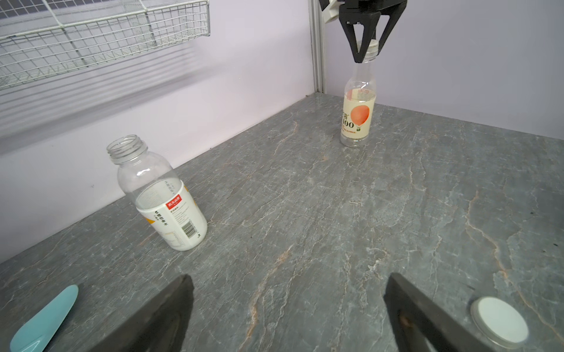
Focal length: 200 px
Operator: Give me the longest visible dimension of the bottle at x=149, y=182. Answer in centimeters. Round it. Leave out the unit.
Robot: 18
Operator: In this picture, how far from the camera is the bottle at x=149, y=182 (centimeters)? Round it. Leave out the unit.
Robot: 26
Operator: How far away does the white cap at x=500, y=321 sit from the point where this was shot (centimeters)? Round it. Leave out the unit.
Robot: 20
